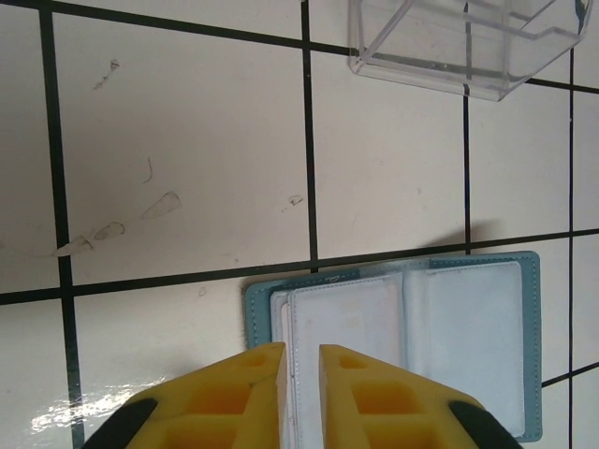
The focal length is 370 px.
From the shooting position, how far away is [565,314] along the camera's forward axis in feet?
0.839

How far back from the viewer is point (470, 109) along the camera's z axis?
0.691ft

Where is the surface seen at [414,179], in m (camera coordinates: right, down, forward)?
(0.062, -0.025, 0.195)

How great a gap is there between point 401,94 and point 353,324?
119 mm

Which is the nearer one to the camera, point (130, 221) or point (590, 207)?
point (130, 221)

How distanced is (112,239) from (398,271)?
0.436 feet

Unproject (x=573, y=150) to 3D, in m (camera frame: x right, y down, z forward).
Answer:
(0.189, -0.053, 0.252)

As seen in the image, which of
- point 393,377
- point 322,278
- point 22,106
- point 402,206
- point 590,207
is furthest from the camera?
point 590,207

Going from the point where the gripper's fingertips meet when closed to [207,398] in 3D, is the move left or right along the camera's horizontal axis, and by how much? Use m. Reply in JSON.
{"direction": "left", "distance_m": 0.018}

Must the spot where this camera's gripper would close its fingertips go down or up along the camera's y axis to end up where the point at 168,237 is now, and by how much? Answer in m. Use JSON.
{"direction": "up", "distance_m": 0.030}

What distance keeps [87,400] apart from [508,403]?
0.208 m

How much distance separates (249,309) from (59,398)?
0.247ft

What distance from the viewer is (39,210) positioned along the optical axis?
0.420 ft

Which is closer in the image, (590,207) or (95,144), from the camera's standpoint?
(95,144)

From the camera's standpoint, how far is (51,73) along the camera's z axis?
0.128m

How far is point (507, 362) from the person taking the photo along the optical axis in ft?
0.657

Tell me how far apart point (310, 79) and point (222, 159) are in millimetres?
56

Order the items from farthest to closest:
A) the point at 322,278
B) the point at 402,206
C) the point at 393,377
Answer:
the point at 402,206 > the point at 322,278 > the point at 393,377

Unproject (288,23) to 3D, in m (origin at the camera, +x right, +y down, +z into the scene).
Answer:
(-0.004, -0.090, 0.163)

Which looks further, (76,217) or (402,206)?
(402,206)

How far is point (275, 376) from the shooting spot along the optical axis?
7.2cm

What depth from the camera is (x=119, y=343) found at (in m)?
0.140

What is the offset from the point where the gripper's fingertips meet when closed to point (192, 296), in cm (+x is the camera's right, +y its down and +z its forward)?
(-4.4, -0.6, 5.7)

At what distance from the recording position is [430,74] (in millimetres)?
196

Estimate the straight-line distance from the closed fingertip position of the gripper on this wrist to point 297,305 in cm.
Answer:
6.9

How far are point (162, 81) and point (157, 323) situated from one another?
0.310 ft

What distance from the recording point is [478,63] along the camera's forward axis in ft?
0.688
